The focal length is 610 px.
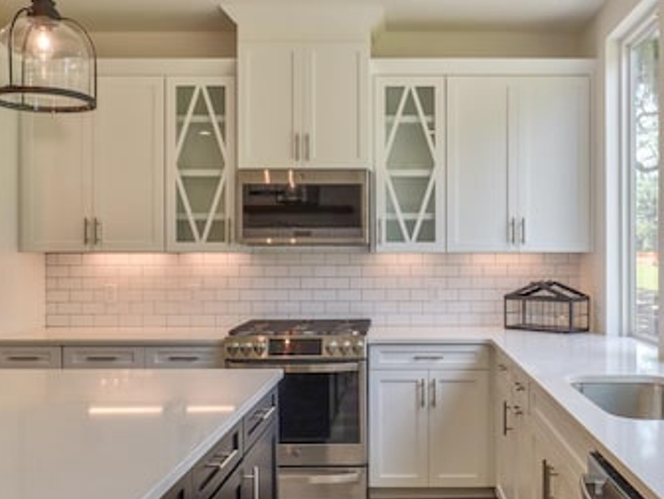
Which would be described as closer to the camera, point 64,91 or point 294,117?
point 64,91

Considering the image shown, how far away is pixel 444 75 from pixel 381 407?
1.91 m

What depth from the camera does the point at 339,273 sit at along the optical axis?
387cm

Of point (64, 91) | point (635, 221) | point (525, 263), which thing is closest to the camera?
point (64, 91)

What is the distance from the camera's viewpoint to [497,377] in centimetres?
310

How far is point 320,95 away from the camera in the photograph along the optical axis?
11.5 ft

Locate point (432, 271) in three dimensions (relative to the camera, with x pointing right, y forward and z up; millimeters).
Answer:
(643, 3810, -137)

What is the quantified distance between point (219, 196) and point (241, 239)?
0.31 meters

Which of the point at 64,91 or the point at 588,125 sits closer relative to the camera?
the point at 64,91

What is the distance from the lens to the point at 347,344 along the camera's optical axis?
10.6 ft

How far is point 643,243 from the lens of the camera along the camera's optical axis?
3.05 meters

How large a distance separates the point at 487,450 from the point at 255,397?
1.74 meters

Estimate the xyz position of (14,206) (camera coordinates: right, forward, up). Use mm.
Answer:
(-1772, 3764, 242)

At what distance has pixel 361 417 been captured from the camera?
327 cm

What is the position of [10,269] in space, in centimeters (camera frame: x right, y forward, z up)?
(-178, 374, -12)

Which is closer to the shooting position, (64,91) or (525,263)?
(64,91)

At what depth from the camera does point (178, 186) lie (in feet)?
12.1

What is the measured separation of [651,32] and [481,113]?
3.21ft

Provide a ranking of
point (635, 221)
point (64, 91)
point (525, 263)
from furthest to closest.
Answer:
point (525, 263)
point (635, 221)
point (64, 91)

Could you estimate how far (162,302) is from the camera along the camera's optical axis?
13.1 ft

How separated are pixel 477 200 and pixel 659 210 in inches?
44.9

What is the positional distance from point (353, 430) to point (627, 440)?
205 centimetres

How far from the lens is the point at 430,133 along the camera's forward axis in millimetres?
3537
